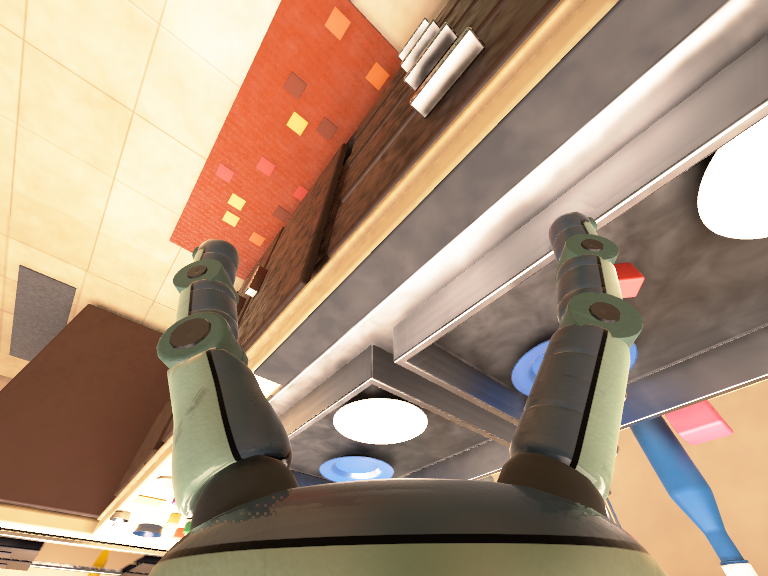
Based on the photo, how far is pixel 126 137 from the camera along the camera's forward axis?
1141mm

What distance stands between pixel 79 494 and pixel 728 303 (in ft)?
6.475

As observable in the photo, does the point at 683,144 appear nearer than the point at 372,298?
Yes

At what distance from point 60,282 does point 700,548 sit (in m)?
2.598

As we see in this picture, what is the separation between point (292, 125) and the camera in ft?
3.589

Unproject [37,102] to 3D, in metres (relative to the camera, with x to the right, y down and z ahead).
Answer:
(-1.156, -0.619, 1.070)

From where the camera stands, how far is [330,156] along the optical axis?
116.6 cm

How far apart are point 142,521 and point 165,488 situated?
1.267ft

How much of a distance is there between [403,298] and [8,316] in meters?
2.486

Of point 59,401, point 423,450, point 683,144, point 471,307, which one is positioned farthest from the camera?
point 59,401

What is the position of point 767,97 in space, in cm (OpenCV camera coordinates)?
(23.4, -11.6, 19.6)

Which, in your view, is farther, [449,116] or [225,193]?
[225,193]

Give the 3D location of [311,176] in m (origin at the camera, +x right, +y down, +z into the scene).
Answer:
(-0.275, -0.423, 1.215)

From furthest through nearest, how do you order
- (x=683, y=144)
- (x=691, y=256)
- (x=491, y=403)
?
1. (x=491, y=403)
2. (x=691, y=256)
3. (x=683, y=144)

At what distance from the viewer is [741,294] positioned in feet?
1.222

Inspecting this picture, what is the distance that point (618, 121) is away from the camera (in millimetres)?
253

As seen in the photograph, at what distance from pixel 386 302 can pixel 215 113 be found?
1.095 metres

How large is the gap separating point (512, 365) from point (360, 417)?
0.270 metres

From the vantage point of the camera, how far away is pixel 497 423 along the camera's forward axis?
51.9 centimetres

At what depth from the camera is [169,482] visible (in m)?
0.798

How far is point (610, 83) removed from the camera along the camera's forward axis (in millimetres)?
239

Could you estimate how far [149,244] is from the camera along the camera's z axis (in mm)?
1438

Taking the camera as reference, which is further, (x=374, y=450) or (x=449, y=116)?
(x=374, y=450)
